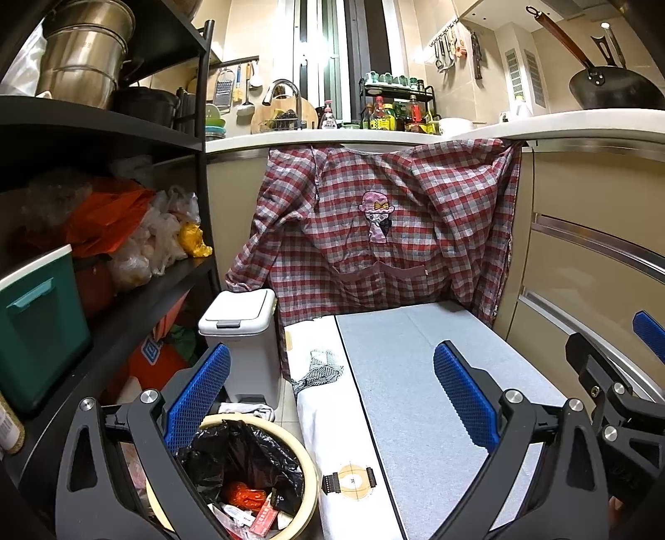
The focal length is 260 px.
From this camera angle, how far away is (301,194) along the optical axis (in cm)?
73.8

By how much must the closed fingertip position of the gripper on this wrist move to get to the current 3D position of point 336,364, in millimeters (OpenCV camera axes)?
(6, 154, 361)

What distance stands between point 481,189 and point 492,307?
32.0cm

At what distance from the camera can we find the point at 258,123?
3.640 feet

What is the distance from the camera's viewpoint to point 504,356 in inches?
18.29

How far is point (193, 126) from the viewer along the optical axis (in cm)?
62.0

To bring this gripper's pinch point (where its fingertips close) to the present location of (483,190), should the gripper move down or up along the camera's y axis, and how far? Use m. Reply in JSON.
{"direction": "up", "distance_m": 0.224}

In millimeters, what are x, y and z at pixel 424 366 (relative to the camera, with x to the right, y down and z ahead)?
(187, 197, 479)

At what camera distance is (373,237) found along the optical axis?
0.76 metres

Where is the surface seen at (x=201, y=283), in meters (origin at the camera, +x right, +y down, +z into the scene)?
(-0.440, 0.041, 0.775)

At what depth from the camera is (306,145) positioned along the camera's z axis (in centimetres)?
72.0

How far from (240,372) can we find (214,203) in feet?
1.72

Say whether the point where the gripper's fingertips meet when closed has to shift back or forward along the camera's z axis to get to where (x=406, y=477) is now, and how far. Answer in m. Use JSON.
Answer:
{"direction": "forward", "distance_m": 0.121}

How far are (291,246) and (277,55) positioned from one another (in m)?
1.22

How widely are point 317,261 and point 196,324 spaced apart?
492 mm

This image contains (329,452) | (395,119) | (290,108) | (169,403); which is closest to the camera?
(169,403)

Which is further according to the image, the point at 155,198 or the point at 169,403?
the point at 155,198

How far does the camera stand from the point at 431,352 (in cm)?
52.2

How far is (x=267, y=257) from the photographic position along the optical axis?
2.528 ft

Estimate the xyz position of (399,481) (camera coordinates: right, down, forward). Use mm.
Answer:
(88, 281, 248)

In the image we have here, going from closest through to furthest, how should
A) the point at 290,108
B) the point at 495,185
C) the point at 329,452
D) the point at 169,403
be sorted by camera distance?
the point at 169,403 → the point at 329,452 → the point at 495,185 → the point at 290,108

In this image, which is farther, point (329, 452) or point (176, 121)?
point (176, 121)

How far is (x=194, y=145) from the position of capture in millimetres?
597

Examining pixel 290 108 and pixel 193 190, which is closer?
pixel 193 190

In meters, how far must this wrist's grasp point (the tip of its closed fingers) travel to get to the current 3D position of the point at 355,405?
0.33

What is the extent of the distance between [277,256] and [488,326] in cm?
66.2

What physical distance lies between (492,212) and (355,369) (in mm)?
488
